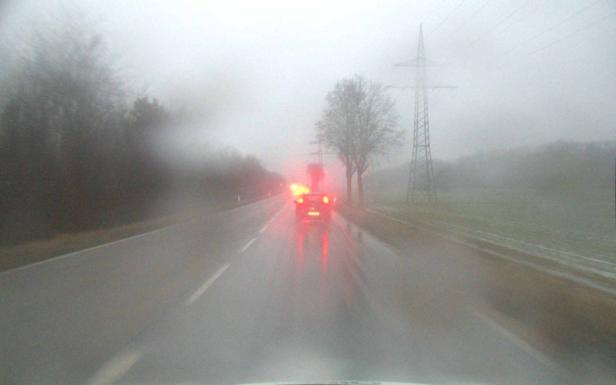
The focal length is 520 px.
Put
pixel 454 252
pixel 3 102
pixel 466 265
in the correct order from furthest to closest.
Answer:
pixel 3 102, pixel 454 252, pixel 466 265

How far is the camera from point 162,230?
19802 millimetres

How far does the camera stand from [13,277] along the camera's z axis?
952 cm

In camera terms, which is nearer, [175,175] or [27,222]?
[27,222]

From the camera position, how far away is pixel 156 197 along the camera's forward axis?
34.6 meters

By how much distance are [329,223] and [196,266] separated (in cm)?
1272

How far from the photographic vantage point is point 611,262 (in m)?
23.7

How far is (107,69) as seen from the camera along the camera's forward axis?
2525 centimetres

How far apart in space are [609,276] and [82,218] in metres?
21.3

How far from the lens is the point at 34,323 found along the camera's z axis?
5883 mm

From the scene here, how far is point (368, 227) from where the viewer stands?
22294 mm

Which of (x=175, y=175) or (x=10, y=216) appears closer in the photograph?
(x=10, y=216)

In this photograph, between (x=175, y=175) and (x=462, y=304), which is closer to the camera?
(x=462, y=304)

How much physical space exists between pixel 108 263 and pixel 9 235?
9.67 metres

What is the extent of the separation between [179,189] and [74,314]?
39071 millimetres

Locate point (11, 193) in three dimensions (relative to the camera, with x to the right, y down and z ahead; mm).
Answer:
(-11167, 151, 19200)

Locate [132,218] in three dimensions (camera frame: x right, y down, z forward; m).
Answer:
(-10.20, 1.59, 29.21)

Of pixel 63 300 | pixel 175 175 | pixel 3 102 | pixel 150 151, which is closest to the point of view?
pixel 63 300

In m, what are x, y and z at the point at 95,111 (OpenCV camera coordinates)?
(-10.76, -3.67, 25.61)

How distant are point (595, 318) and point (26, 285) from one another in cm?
828

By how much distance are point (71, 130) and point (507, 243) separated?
82.3ft

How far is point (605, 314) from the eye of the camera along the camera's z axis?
22.1 feet

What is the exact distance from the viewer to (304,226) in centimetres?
2296
